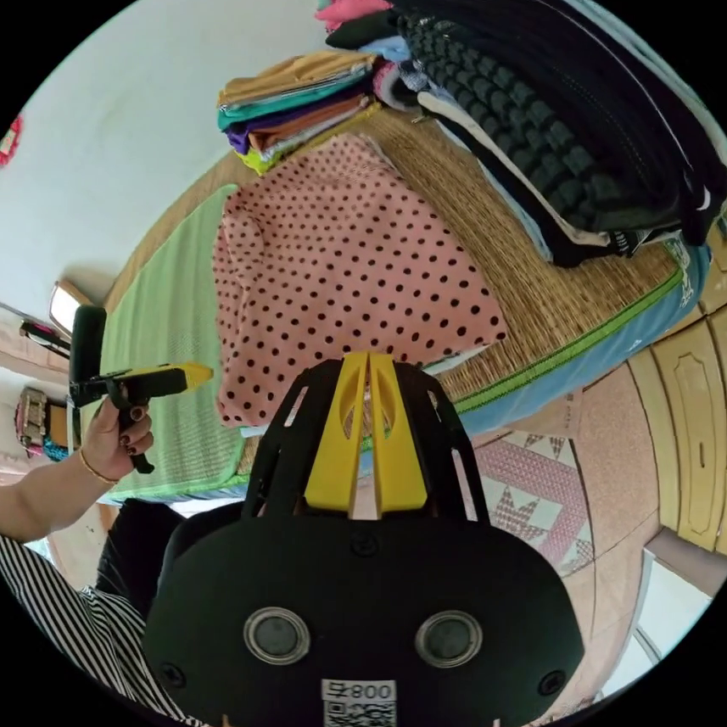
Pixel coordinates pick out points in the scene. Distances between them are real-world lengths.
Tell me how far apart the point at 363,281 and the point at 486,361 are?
159 millimetres

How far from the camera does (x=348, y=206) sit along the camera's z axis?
0.940 feet

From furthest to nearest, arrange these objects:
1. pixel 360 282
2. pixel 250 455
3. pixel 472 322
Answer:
pixel 250 455
pixel 360 282
pixel 472 322

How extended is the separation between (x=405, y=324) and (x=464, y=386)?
0.295 feet

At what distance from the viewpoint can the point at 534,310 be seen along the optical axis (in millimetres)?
215

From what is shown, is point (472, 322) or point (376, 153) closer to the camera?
point (472, 322)

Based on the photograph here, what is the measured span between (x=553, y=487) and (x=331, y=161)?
125.6cm

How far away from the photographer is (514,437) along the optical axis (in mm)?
813

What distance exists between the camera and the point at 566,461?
70.7 cm

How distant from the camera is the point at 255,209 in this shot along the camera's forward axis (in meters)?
0.336

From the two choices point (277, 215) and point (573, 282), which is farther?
point (277, 215)

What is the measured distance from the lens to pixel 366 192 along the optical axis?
274 millimetres

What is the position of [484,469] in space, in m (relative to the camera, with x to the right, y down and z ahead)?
(0.489, 0.429, 0.832)

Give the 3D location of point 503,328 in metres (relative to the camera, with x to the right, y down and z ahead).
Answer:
(0.123, -0.030, 0.186)

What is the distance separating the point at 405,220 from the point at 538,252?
0.169 meters

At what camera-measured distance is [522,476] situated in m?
0.770

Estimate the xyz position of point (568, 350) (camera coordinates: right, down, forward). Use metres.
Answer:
(0.216, -0.013, 0.194)

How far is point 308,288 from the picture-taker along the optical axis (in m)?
0.272

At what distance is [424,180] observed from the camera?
303 millimetres

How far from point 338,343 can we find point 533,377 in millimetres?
209

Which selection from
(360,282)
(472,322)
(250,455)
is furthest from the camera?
(250,455)

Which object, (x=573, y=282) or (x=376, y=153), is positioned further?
(x=376, y=153)

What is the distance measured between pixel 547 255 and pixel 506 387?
15.8 cm
